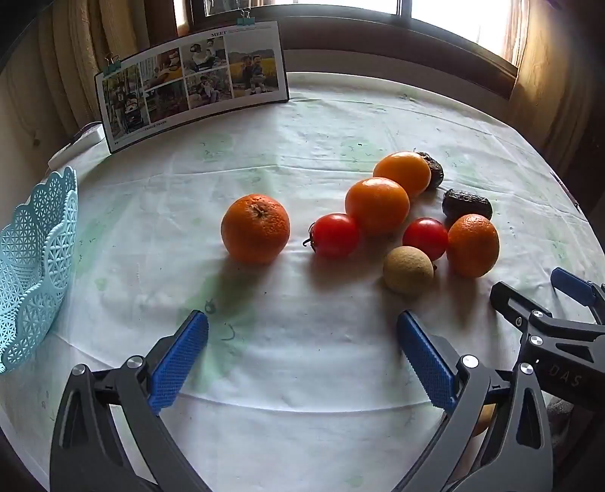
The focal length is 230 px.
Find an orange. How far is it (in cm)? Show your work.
Position in the image: (255, 226)
Edges: (255, 194), (255, 263)
Span in pixels = 263 - 194 = 69 px
True span ~ 3.7 cm
Distance = focal length * true span / span in pixels = 230 * 3.7 / 69 = 12.3 cm
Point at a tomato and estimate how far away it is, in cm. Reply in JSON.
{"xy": [427, 234], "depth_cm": 11.9}
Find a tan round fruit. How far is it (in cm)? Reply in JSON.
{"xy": [408, 268], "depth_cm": 10.7}
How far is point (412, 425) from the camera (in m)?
0.079
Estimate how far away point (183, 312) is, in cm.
11.5
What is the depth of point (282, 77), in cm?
27.7
